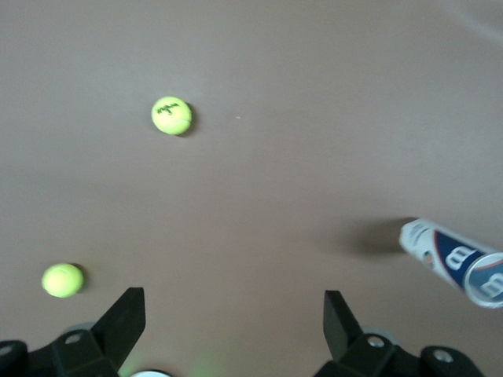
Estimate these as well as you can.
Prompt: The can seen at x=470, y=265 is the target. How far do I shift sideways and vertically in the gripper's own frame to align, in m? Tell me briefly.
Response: You'd move 0.305 m to the right and 0.059 m down.

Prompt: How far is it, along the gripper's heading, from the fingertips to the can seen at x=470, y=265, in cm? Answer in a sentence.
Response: The approach-axis offset between the TCP and the can seen at x=470, y=265 is 24.4 cm.

